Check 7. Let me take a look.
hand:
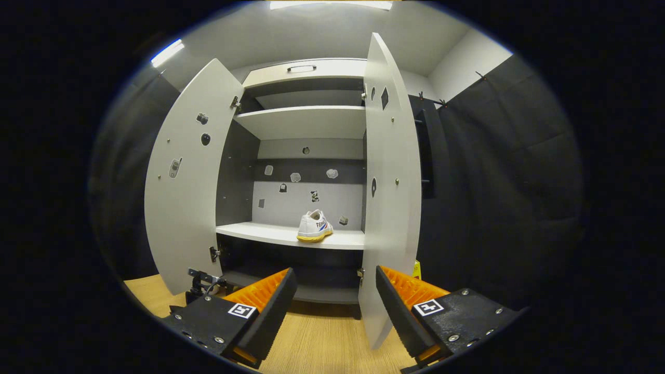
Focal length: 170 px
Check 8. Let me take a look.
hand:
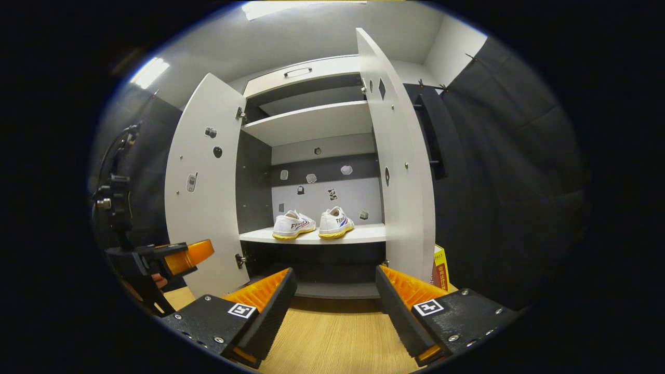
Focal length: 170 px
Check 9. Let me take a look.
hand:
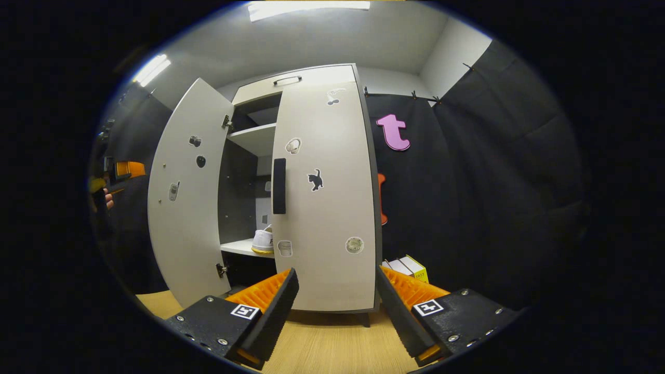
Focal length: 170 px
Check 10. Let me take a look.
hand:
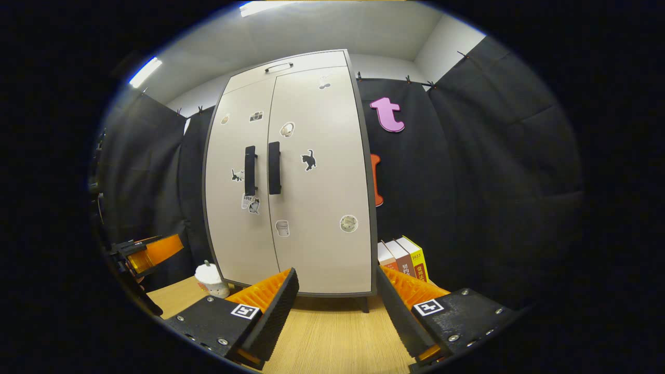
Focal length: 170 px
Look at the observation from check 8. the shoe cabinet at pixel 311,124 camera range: 0.596 meters.
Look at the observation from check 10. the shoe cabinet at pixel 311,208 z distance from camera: 0.392 meters.
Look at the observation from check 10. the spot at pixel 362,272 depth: 0.376 meters.
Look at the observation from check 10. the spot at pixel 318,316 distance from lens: 0.394 meters.
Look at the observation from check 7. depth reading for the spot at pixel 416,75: 1.451 meters.
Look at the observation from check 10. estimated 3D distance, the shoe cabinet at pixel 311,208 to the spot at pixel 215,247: 0.385 meters.
